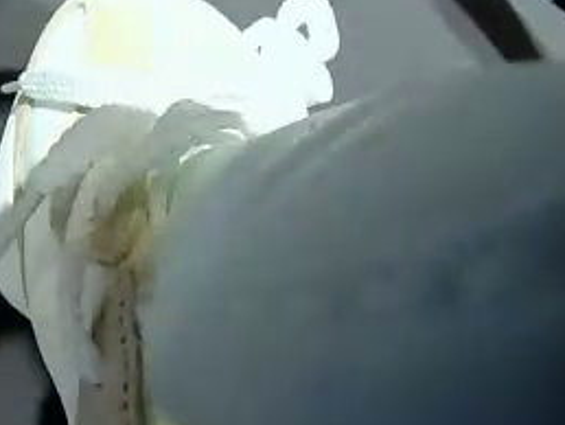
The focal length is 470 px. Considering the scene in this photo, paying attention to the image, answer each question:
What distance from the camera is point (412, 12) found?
287 millimetres

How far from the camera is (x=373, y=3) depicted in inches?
10.68

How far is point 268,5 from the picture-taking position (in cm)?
23.4

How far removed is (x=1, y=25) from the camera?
0.569 ft

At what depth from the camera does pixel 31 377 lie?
134 mm

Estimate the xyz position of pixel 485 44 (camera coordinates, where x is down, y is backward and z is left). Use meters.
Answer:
(-0.132, -0.315, -0.161)

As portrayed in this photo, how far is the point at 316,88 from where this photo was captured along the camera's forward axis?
22.1cm

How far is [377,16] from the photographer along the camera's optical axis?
0.27m

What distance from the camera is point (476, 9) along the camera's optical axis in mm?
330

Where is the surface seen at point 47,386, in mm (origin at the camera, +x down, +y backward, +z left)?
(59, -136, 80)

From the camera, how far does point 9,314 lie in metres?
0.14

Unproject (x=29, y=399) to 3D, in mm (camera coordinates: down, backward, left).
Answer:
(63, -132, 85)
